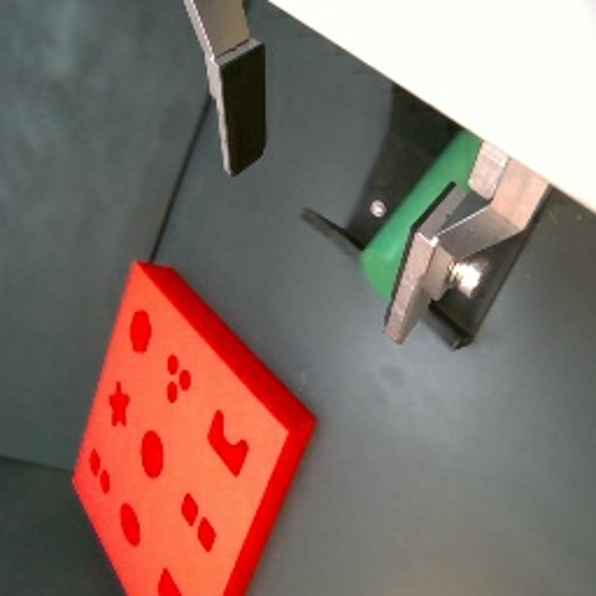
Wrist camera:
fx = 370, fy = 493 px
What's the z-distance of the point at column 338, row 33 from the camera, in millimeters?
86
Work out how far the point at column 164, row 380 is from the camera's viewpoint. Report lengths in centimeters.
36.1
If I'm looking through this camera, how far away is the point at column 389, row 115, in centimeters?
28.7
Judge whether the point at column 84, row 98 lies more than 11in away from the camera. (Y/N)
Y.
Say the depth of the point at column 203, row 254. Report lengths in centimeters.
40.8
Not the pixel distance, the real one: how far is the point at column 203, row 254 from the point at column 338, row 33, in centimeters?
34.0
